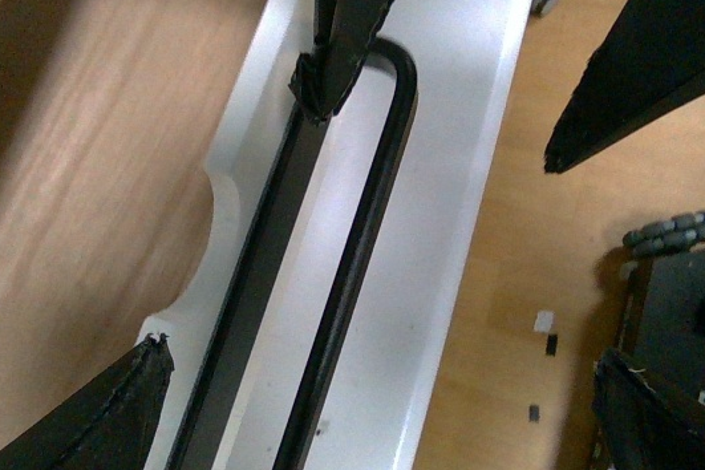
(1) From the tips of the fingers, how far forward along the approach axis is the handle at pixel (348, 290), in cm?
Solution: Around 4.8 cm.
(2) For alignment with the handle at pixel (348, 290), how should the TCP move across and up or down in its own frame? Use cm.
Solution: Left 0.2 cm / down 2.3 cm.
